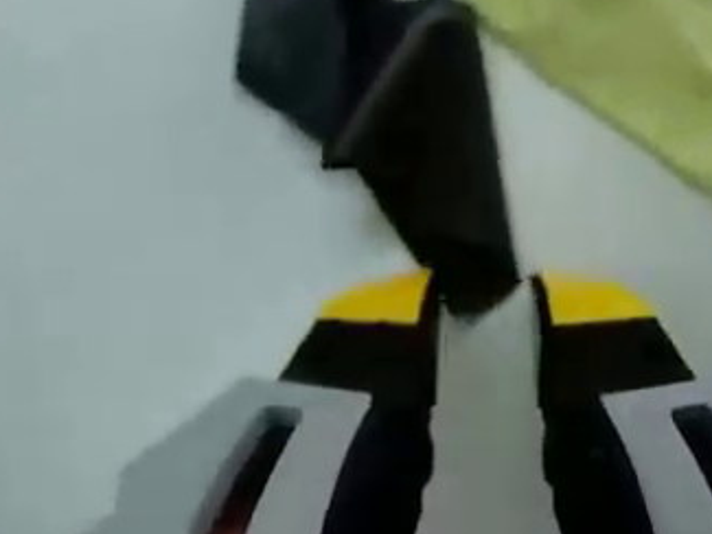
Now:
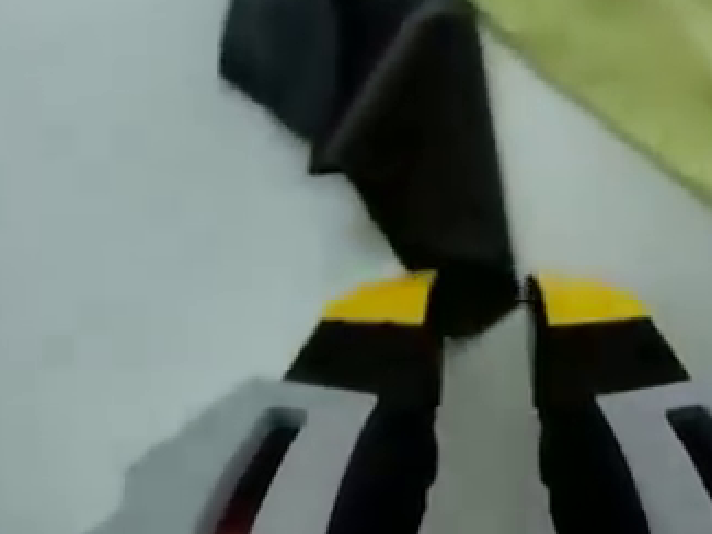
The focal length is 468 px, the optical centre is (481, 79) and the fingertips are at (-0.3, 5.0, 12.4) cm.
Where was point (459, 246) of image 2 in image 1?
[462, 233]
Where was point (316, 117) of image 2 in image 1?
[327, 119]
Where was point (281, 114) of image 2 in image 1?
[295, 118]
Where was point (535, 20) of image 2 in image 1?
[531, 21]
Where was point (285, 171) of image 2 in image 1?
[297, 169]
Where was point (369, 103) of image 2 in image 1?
[375, 106]
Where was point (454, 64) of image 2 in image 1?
[456, 68]
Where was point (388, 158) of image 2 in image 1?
[394, 162]
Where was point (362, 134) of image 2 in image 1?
[370, 133]
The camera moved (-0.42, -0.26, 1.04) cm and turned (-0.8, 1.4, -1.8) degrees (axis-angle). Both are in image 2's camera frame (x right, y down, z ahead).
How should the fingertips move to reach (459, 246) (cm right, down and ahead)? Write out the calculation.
Match in image 1: (462, 233)
Lens distortion: small
Corrected for the turn = (462, 233) rotated by (0.8, -1.4, 1.8) degrees = (446, 225)
Disparity in y = 225 - 246 = -21 px
Pixels from centre = 225 - 79 = 146 px
Depth = (focal length * move down - pixels from centre * move ahead) / disparity = (468 * (-0.26) - 146 * 1.04) / (-21) = (-121.68 - 151.84) / (-21) = -273.52 / (-21) = 13.0 cm
Right of the camera: about -0.6 cm
Down from the camera: about 4.9 cm
Offset = (right, down, depth) - fingertips = (-0.6, 4.9, 13.0) - (-0.3, 5.0, 12.4) = (-0.3, -0.1, 0.6) cm
Would closing now pinch that exact spot? maybe
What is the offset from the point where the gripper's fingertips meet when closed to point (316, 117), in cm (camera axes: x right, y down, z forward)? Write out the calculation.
Match in image 1: (327, 119)
Lens distortion: small
Corrected for the turn = (327, 119) rotated by (0.8, -1.4, 1.8) degrees = (313, 108)
Disparity in y = 108 - 117 = -9 px, too small to triangulate
Depth: about 14.8 cm
Right of the camera: about -5.5 cm
Down from the camera: about 1.2 cm
Offset = (right, down, depth) - fingertips = (-5.5, 1.2, 14.8) - (-0.3, 5.0, 12.4) = (-5.2, -3.8, 2.4) cm
Would closing now pinch that exact spot? no
